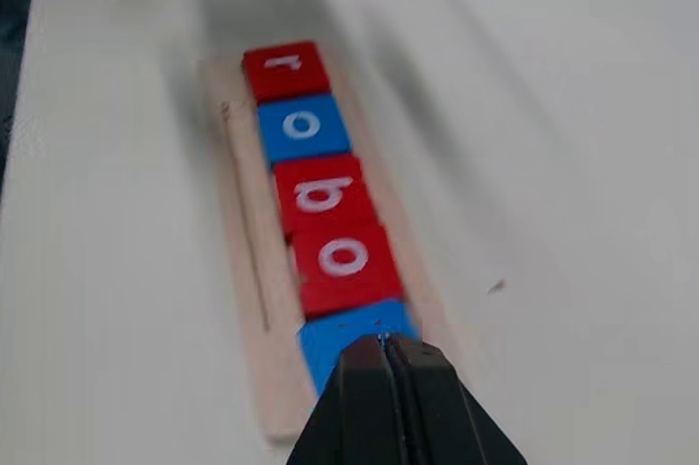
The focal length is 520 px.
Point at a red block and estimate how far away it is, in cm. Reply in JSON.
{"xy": [282, 72], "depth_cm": 20.7}
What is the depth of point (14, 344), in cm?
16.0
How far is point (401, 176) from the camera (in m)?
0.20
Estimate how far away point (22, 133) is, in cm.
20.5
